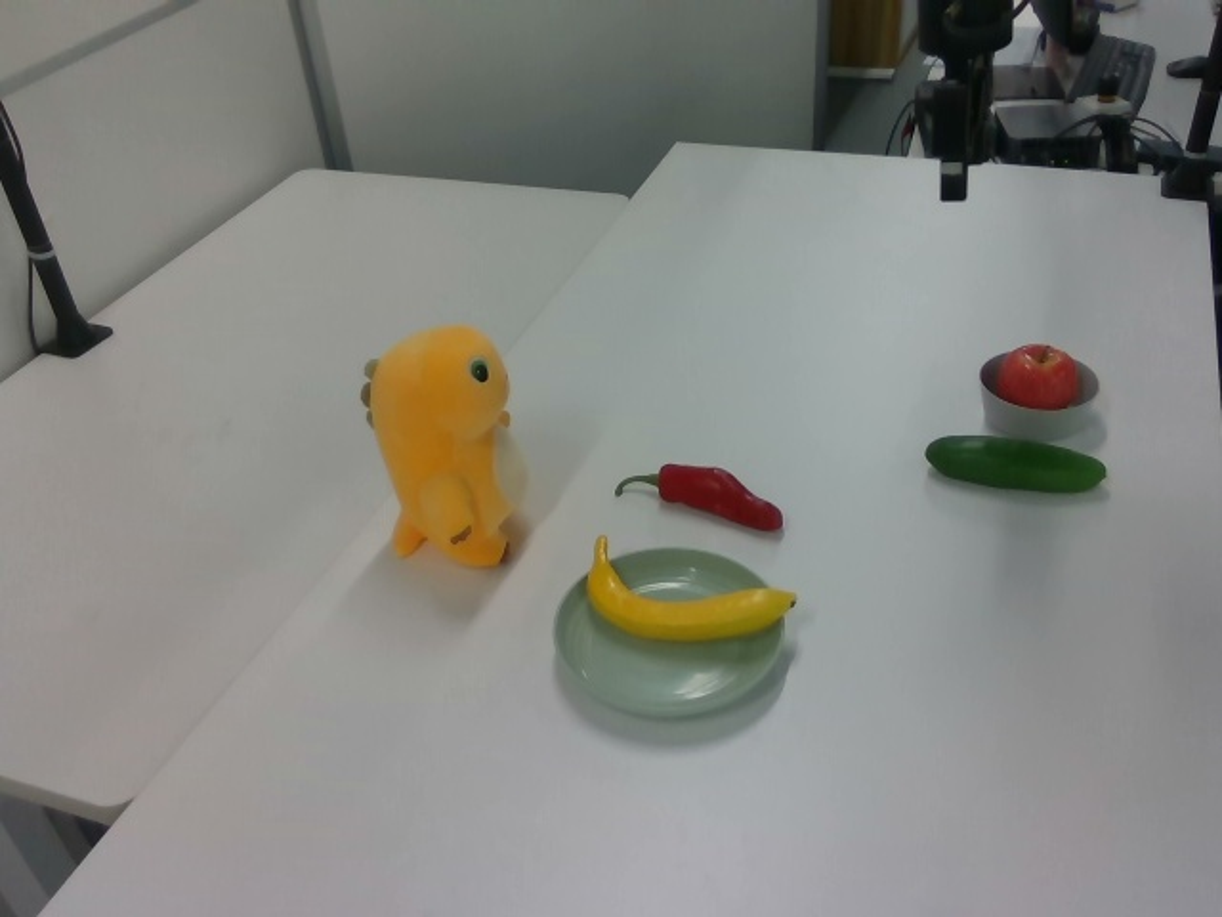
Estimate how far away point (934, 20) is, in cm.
92.9
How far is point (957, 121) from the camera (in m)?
0.926
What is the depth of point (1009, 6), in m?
0.921
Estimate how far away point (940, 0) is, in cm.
91.9
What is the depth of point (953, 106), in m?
0.923
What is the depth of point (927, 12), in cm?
93.4
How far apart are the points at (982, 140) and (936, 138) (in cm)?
12.4
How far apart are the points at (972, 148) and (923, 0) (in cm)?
16.0
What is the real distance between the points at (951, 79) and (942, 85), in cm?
2.7
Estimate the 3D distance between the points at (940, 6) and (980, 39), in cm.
4.1
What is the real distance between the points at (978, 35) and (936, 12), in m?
0.038
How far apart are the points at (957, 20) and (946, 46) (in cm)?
2.2
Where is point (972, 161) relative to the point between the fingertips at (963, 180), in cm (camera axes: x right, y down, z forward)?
1.8, -2.5, 3.1
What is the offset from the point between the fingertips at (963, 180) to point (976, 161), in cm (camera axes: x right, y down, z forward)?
2.1, -2.4, 2.9
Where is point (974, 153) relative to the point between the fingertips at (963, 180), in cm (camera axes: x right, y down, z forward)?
1.8, -3.0, 2.7
